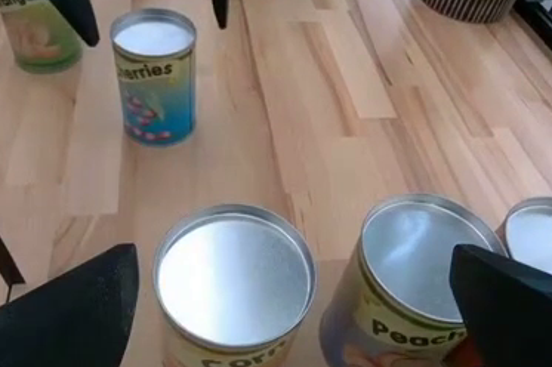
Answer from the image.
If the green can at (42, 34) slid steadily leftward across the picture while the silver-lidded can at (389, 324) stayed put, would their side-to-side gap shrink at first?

No

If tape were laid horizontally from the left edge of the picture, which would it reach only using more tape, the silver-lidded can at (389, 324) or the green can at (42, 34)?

The silver-lidded can

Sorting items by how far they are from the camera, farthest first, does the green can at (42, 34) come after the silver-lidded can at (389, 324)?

No

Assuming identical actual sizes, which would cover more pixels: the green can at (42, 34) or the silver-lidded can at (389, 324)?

The silver-lidded can

